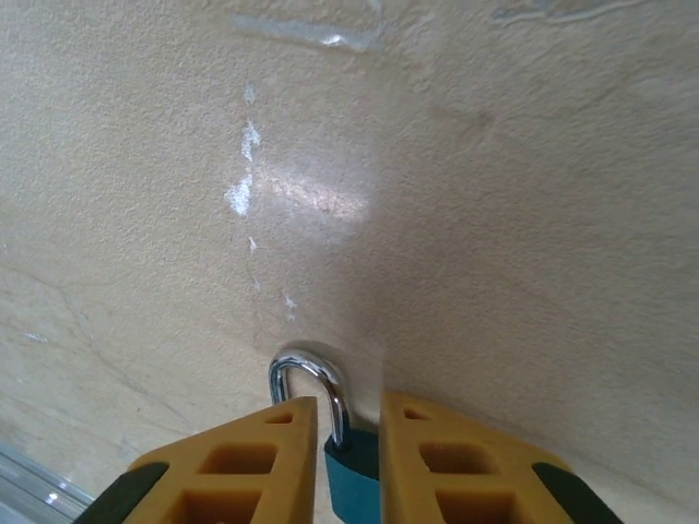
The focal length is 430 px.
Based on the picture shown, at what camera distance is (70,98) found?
89mm

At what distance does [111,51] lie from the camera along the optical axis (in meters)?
0.080

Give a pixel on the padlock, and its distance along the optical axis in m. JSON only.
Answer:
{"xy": [354, 480], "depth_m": 0.097}

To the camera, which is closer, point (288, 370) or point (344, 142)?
point (344, 142)

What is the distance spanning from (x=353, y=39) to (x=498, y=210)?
0.034 meters

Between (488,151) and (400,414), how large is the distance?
0.050 m

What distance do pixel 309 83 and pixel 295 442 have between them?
2.30 inches

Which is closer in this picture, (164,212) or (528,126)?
(528,126)

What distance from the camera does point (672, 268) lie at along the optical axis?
0.061 meters

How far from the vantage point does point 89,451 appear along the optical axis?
0.572 feet

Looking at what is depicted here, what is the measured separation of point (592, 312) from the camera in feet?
0.226

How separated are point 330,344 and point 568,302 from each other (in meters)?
0.048

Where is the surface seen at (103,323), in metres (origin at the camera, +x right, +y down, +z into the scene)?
(-0.071, 0.019, 0.125)

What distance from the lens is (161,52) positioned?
0.249 ft

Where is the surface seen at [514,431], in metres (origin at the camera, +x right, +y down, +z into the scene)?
(0.034, 0.035, 0.086)

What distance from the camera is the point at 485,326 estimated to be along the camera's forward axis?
78 millimetres

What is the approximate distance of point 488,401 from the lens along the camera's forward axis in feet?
0.280

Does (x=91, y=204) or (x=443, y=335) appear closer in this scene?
(x=443, y=335)
